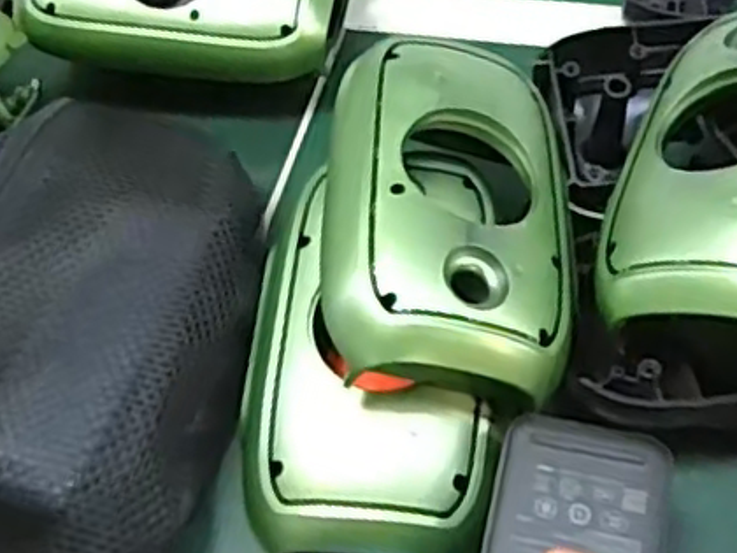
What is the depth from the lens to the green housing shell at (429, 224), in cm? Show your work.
Opposite edges: (441, 41), (441, 383)
Actual size parallel to the image plane ≈ 12.8 cm
Size in the image = 383 - 41 = 342 px
Focal length ≈ 1000 px
Depth = focal length * actual size / size in the image = 1000 * 12.8 / 342 = 37.4 cm
